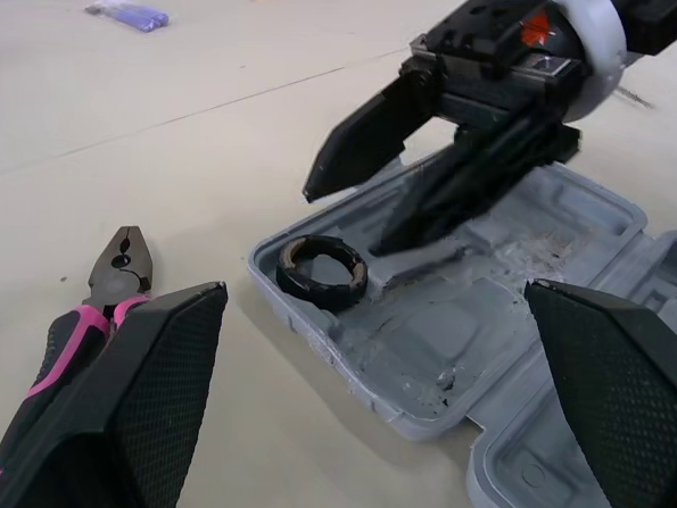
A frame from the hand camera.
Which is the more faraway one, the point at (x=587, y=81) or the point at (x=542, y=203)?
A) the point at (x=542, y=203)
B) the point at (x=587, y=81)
A
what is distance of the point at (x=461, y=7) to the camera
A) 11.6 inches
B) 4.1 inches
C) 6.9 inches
C
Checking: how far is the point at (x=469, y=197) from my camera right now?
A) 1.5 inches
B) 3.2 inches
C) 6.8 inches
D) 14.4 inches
C
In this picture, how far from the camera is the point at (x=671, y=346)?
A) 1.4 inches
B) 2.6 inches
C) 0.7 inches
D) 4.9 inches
B
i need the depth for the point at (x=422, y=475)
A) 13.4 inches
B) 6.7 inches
B
